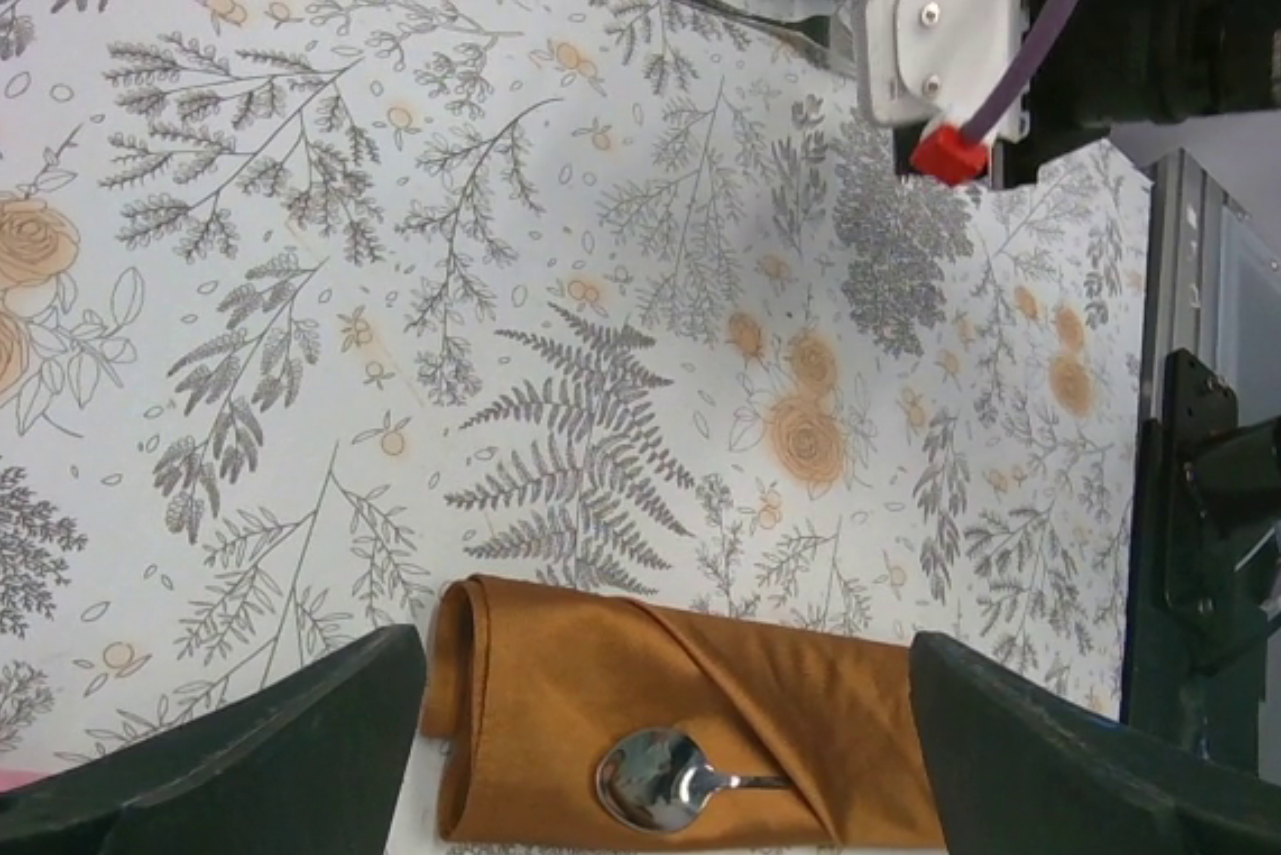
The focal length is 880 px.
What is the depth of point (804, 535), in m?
0.39
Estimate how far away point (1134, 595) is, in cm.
51.0
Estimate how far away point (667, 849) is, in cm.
31.6
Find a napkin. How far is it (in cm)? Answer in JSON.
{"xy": [546, 674], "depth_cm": 28.5}
